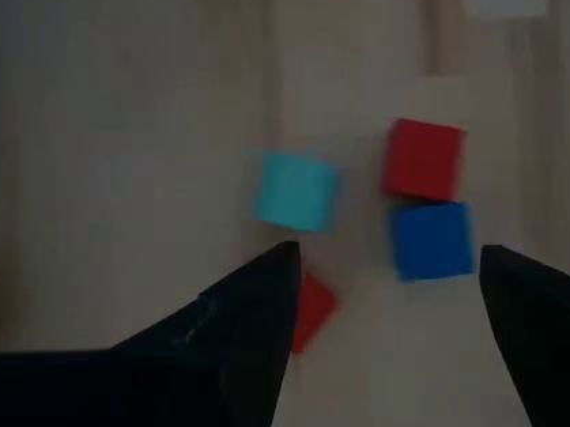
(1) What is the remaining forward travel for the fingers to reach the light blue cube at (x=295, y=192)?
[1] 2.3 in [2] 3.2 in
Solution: [2]
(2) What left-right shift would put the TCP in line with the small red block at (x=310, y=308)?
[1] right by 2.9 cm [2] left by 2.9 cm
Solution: [2]
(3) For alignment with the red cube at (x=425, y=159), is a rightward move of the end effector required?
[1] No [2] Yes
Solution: [2]
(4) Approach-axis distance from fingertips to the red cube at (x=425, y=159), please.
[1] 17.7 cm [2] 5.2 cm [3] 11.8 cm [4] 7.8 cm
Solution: [4]
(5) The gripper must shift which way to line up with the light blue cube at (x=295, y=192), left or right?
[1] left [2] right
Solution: [1]
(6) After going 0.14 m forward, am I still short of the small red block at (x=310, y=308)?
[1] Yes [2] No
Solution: [2]
